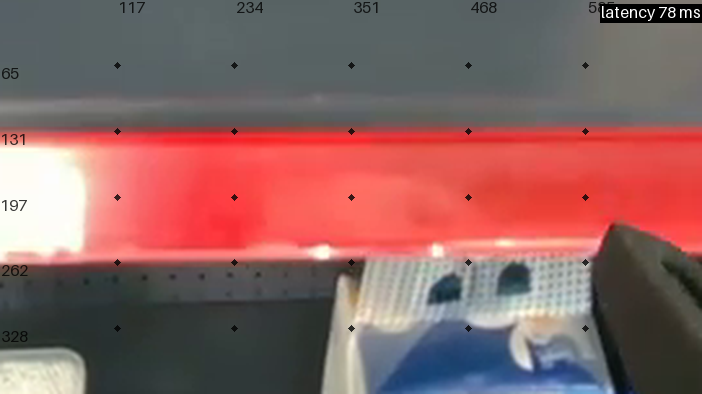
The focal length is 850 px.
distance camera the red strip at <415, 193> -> 26.9 cm.
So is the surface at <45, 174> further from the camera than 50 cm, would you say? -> No.
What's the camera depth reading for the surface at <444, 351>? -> 47.7 cm.
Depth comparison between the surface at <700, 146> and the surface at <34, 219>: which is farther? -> The surface at <700, 146>.
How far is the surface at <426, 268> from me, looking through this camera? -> 45.9 cm.
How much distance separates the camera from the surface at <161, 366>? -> 68.9 cm.
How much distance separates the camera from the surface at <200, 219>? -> 25.6 cm.
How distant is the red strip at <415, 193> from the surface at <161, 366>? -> 47.7 cm.
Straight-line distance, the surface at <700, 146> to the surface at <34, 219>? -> 20.5 cm.
